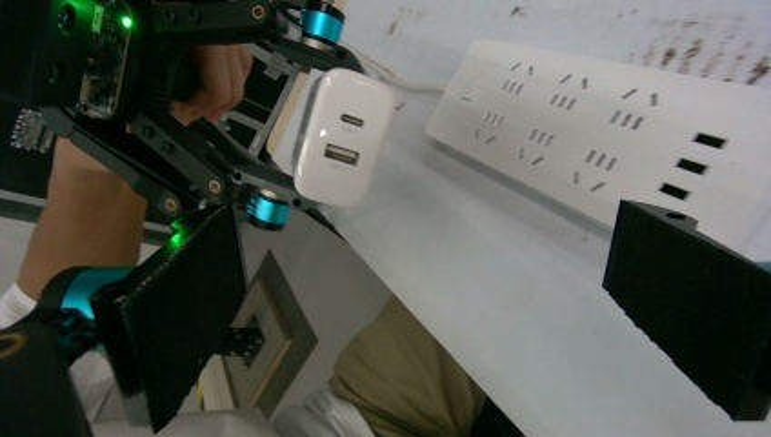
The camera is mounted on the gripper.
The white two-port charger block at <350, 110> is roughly 2.9 centimeters across.
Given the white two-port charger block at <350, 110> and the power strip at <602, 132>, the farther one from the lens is the power strip.
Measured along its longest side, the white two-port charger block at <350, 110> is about 4.7 centimeters.
